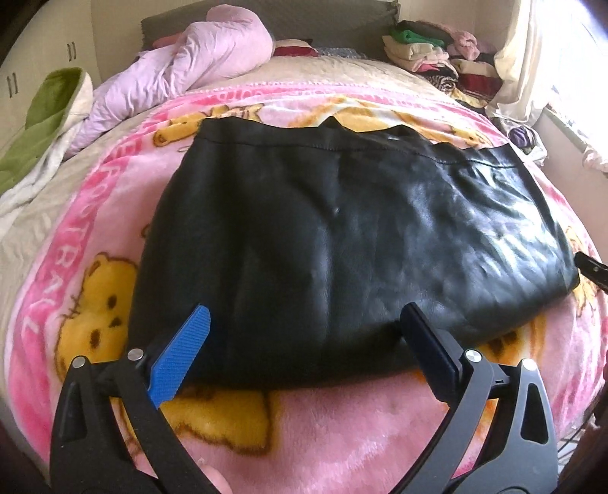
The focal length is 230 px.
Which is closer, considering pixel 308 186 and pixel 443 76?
pixel 308 186

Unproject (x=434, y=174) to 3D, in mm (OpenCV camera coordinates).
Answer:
(126, -65, 194)

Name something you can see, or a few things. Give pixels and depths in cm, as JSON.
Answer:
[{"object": "black leather-like garment", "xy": [342, 236], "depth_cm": 14.4}, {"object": "lilac quilt", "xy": [182, 64], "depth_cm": 52.3}, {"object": "pink cartoon-bear blanket", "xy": [342, 425], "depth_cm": 10.3}]

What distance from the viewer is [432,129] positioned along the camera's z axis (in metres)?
0.38

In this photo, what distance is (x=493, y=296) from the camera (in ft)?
0.38

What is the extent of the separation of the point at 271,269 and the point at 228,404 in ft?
0.28

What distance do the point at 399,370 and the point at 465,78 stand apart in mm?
1853

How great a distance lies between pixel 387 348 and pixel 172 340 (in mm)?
100

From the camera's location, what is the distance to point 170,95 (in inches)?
21.68

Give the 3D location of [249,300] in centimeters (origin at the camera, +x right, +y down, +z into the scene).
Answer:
(-2.8, 3.0, 11.6)

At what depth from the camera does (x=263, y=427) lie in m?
0.10

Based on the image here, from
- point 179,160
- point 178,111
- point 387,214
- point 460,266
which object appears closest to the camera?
point 460,266

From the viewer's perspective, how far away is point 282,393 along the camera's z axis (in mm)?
115

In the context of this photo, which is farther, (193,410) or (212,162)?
(212,162)

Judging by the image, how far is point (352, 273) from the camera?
128 millimetres

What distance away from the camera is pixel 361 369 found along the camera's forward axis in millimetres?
106

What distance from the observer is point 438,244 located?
0.465 ft

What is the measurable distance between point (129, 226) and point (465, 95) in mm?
1882
